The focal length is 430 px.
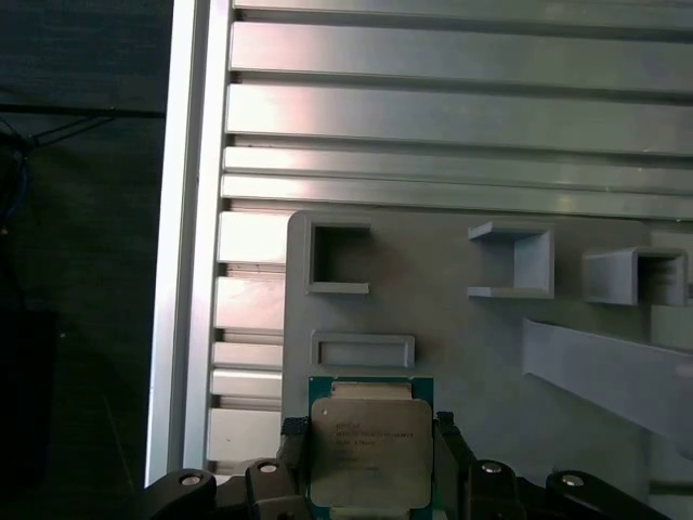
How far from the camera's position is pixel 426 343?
253mm

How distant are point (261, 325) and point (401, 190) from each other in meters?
0.12

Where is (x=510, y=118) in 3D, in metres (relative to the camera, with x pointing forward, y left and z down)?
(0.265, -0.103, -0.090)

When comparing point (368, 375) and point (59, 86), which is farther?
point (59, 86)

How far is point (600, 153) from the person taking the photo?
0.26 meters

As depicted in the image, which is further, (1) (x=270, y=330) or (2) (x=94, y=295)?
(2) (x=94, y=295)

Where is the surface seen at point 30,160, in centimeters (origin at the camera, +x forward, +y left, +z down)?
(114.0, 84.1, -27.8)

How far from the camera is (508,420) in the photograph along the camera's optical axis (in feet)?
0.83

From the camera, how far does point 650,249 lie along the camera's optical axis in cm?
21.6

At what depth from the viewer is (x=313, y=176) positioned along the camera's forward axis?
26.6 centimetres

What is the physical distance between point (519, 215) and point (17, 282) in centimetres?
129.6

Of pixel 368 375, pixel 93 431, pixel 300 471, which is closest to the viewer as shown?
pixel 300 471

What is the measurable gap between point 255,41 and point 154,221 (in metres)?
0.97

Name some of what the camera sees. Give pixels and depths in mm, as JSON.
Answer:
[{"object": "cpu", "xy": [362, 451], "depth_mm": 149}]

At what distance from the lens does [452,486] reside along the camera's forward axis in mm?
122

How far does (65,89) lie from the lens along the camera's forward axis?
3.795ft

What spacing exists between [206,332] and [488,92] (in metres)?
0.23

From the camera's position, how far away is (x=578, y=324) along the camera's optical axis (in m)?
0.25
